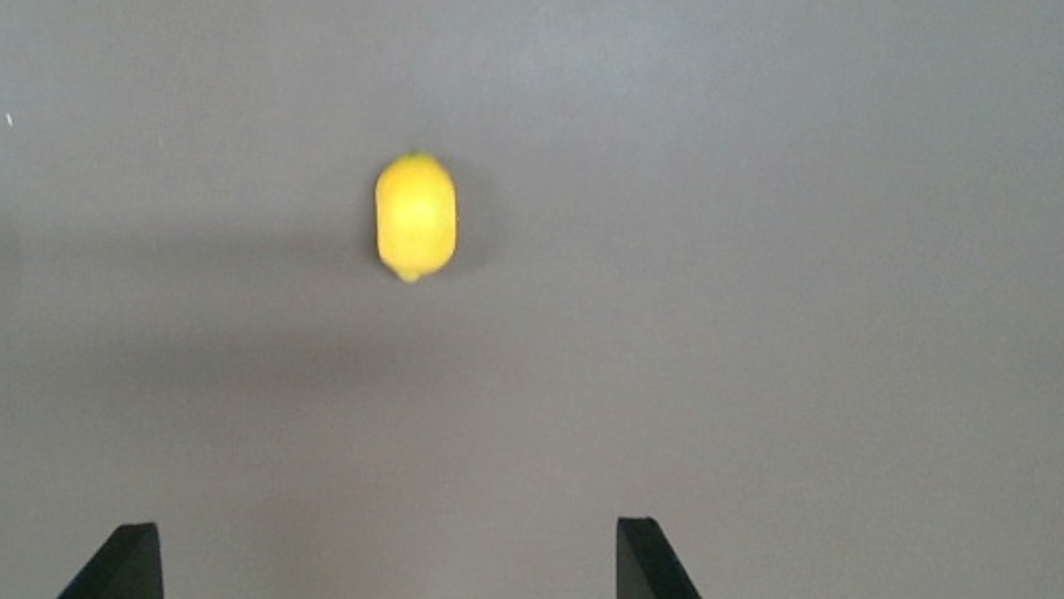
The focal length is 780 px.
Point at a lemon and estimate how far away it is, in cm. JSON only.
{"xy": [416, 188], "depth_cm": 54.3}
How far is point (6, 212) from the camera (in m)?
0.603
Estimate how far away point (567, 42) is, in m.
0.569
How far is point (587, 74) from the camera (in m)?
0.573
